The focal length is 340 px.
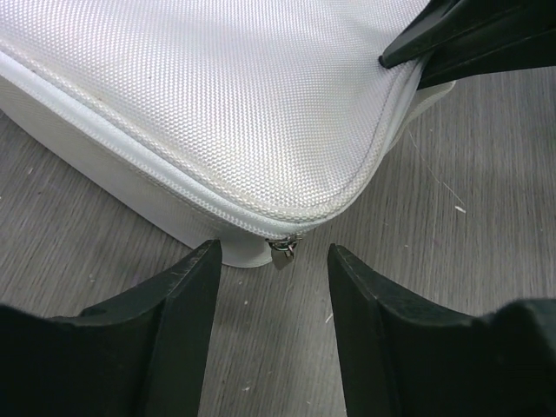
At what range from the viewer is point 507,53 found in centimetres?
12.8

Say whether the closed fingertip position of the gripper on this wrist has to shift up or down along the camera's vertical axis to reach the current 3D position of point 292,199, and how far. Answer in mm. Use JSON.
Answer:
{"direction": "up", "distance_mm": 21}

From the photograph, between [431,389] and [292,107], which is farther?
[292,107]

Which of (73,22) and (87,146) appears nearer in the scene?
(73,22)

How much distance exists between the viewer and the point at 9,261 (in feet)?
0.593

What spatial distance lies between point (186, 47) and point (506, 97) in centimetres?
28.0

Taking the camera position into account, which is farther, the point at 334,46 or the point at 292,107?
the point at 334,46

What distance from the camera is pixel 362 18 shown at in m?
0.177

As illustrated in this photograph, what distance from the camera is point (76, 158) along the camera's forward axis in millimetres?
178

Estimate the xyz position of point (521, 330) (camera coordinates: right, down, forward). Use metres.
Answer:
(0.028, 0.014, 0.039)

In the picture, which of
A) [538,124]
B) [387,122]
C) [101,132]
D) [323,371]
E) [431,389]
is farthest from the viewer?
[538,124]

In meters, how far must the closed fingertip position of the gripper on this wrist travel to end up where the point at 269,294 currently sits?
0.059

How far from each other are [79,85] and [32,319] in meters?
0.110

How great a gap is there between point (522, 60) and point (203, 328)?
6.16 inches

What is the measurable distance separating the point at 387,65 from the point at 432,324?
0.463 ft

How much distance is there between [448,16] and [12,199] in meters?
0.237

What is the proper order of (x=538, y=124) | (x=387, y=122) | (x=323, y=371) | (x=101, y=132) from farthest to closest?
(x=538, y=124), (x=323, y=371), (x=387, y=122), (x=101, y=132)

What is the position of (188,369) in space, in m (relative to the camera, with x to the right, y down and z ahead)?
(-0.027, 0.049, 0.104)

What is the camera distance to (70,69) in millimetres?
123

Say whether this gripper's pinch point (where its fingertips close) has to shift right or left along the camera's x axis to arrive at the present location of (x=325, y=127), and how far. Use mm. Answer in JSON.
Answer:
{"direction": "right", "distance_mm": 21}

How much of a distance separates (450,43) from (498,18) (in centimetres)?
2.0

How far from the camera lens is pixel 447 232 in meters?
0.234

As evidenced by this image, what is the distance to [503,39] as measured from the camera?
12.8cm

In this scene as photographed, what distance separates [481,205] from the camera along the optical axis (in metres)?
0.246

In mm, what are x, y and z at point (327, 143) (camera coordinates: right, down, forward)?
(20, -26, 136)

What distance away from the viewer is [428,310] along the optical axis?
7.6 cm

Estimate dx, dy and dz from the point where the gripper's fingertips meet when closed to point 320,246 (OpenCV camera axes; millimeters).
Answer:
(29, 6, 65)
